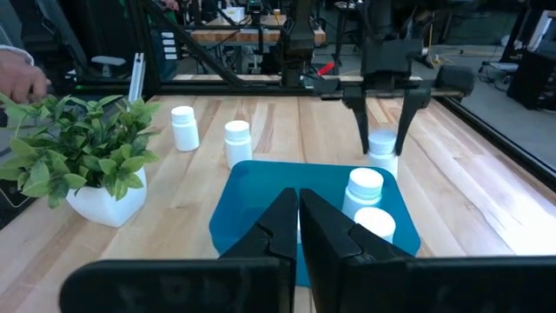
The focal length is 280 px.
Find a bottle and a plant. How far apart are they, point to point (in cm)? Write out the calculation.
Bottle: pixel (184, 123), depth ≈ 46.9 cm
Plant: pixel (93, 156), depth ≈ 29.0 cm
Gap across the image ≈ 6.5 cm
Depth gap = 46.9 − 29.0 = 17.9 cm
Total distance = √(gap across the image² + depth gap²) = √(6.5² + 17.9²) = 19.0 cm
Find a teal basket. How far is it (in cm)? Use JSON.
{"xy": [259, 178], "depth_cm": 34.8}
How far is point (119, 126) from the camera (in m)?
0.313
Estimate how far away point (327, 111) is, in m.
0.646
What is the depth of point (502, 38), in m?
4.629
